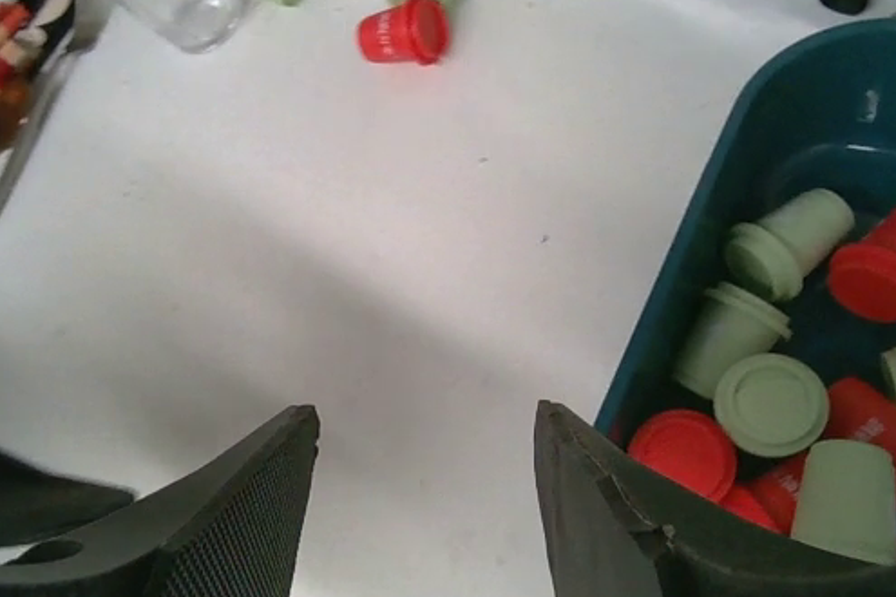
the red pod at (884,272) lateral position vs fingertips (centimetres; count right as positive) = 17.1
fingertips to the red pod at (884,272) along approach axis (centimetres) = 10.0
